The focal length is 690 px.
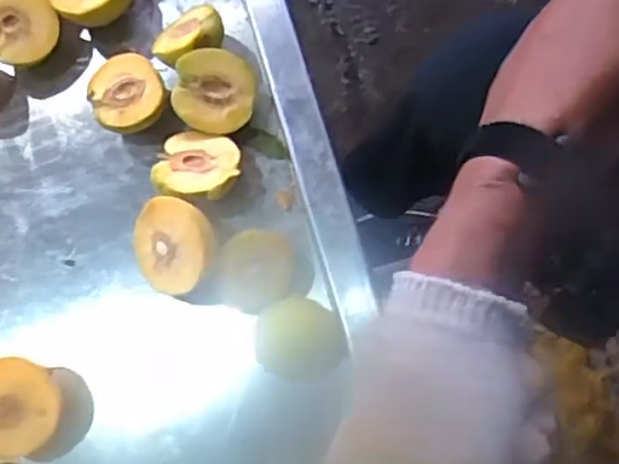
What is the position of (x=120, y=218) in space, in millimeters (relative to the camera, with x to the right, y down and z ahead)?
(-135, -10, 496)

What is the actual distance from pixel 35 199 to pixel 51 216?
18 mm

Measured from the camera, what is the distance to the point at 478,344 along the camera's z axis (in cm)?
26.5

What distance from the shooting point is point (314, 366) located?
17.00 inches

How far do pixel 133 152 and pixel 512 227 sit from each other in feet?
1.02

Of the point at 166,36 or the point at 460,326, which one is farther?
the point at 166,36

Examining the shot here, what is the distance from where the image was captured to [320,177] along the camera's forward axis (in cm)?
42.3

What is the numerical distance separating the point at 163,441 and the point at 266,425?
0.224 feet

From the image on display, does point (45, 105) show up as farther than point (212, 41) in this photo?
Yes

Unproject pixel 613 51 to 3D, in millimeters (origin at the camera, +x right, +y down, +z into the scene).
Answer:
(133, -79, 299)

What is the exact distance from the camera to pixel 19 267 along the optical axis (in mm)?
496

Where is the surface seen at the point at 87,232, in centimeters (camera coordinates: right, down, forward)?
(-15.8, 0.0, 49.6)

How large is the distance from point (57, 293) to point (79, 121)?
129mm

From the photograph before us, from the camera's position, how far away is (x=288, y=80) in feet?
1.47

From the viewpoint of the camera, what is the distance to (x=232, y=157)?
462 mm

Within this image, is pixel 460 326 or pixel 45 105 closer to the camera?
pixel 460 326

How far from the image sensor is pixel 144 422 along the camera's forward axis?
46.2 cm

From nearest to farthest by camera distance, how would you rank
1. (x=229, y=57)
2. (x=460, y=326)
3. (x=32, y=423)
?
(x=460, y=326), (x=32, y=423), (x=229, y=57)

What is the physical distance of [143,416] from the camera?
0.46 m

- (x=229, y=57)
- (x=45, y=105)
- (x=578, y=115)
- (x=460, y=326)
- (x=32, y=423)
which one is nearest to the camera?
(x=460, y=326)

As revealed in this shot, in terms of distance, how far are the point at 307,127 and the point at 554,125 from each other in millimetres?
175

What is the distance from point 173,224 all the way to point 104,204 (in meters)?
0.09

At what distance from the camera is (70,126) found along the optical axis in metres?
0.52
